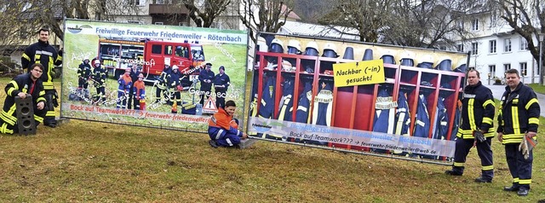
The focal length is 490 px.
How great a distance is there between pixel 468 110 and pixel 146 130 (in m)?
5.88

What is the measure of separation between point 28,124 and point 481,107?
729 cm

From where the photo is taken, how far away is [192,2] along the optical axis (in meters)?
27.3

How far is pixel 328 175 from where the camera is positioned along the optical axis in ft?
23.5

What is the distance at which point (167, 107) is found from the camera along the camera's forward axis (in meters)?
8.56

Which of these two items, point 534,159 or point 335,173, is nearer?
point 335,173

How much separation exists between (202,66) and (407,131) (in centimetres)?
347

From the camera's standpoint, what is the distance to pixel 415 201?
6.21 meters

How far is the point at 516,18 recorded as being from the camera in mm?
39938

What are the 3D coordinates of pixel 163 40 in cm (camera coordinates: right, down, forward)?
(-183, -102, 826)

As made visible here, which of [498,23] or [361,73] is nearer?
[361,73]

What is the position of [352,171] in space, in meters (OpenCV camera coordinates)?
(1.24, 1.07, 7.59)

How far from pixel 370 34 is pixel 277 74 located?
67.1 feet

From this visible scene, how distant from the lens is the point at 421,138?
7.49m

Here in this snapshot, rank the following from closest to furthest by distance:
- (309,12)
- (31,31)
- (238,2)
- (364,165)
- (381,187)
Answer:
(381,187)
(364,165)
(31,31)
(238,2)
(309,12)

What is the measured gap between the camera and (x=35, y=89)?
332 inches

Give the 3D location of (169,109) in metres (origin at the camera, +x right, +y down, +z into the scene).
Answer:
(-1.80, 0.14, 8.56)

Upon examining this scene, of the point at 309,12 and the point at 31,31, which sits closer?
the point at 31,31

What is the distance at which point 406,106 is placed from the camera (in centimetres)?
742

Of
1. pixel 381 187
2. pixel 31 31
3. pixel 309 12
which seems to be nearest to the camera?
pixel 381 187

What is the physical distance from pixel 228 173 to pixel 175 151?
4.81 feet

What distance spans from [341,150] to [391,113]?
941 mm

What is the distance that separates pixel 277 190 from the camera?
6199mm
